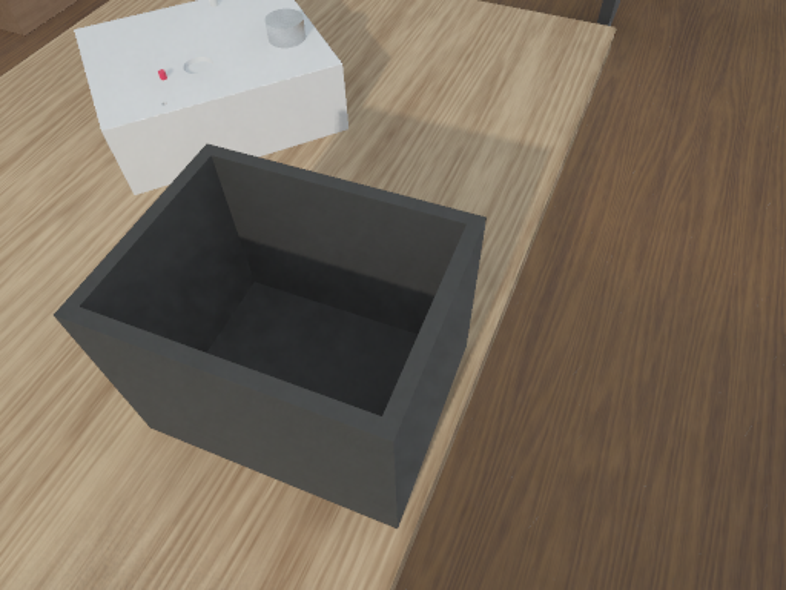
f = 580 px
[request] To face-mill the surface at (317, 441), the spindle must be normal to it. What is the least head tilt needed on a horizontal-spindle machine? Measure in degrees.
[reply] 0°
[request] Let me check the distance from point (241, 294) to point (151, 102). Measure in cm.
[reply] 17.3cm
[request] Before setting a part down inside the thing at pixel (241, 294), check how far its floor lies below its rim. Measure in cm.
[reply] 11.2cm
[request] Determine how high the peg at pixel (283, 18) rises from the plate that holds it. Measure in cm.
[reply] 1.7cm
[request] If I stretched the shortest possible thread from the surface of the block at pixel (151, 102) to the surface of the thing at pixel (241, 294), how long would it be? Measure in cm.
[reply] 12.5cm
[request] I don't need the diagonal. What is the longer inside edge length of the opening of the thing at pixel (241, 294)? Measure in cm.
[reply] 14.5cm
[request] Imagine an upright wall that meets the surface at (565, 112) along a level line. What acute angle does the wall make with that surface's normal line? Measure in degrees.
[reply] 0°
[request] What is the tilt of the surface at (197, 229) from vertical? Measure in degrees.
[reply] 0°
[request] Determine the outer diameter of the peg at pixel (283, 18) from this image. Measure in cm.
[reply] 3.2cm
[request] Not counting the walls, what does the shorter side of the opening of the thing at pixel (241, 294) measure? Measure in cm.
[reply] 10.8cm
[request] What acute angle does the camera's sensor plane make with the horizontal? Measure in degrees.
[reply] 37°
